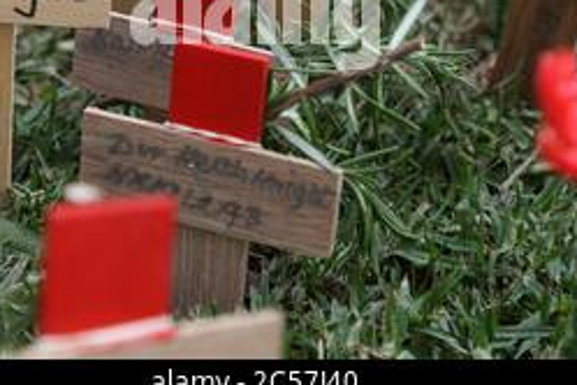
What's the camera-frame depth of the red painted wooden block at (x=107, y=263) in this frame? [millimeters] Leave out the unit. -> 792
